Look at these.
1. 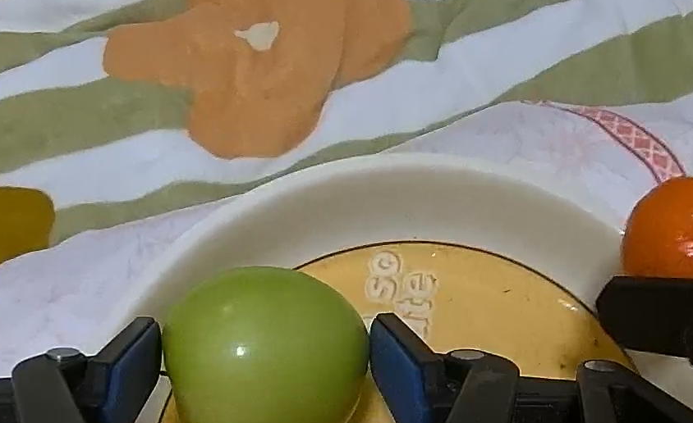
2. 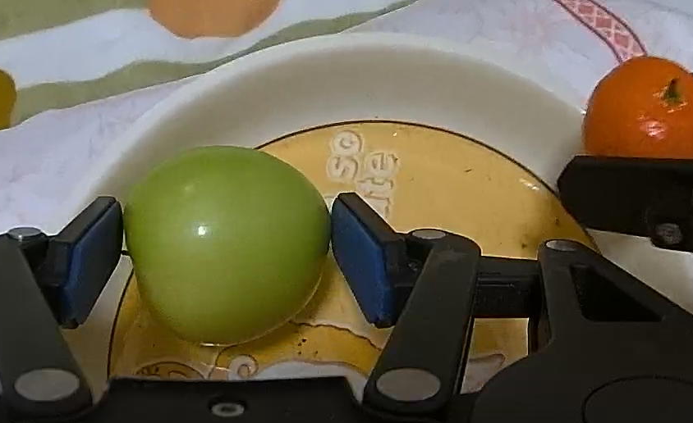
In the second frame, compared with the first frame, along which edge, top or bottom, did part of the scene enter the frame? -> Bottom.
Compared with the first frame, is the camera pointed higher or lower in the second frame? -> Lower.
